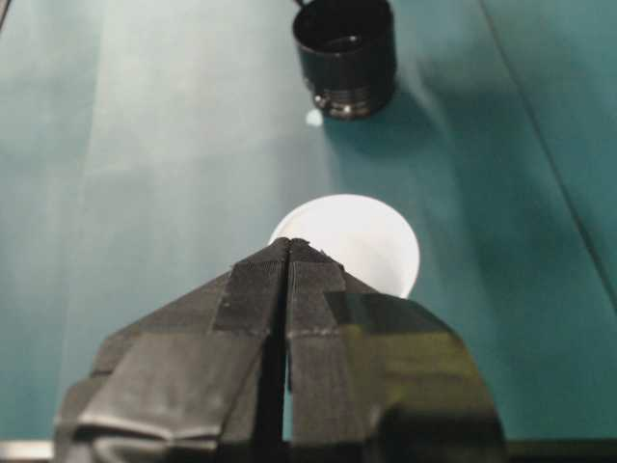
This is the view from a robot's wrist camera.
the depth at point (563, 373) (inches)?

12.9 inches

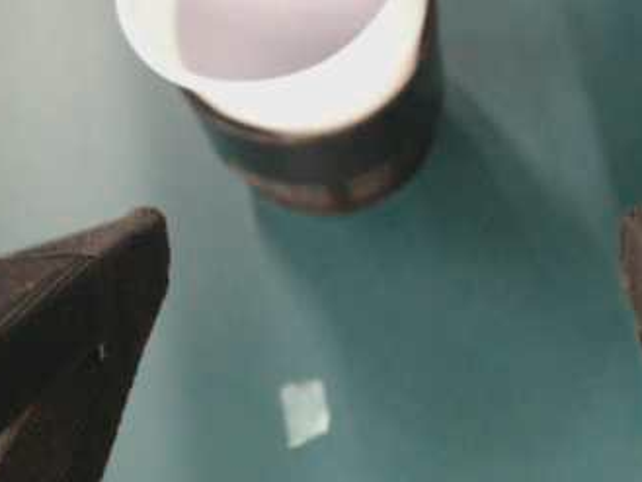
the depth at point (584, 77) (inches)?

14.6 inches

